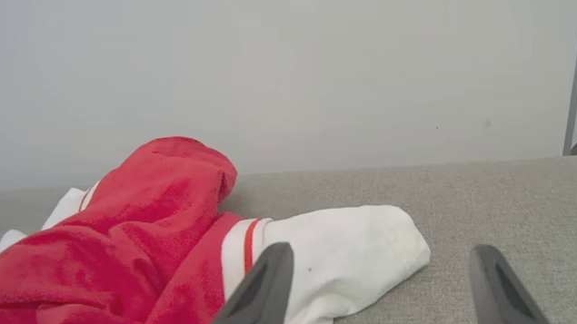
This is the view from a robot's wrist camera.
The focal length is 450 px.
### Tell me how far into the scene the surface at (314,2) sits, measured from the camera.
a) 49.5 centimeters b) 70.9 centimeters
a

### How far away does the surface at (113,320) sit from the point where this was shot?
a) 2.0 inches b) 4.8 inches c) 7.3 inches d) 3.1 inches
c

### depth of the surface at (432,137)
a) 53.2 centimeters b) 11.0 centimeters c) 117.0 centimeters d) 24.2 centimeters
a

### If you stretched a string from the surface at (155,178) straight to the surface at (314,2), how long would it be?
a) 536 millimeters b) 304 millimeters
b

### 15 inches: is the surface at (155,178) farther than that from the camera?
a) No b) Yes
a

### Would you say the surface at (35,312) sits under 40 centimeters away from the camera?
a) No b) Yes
b

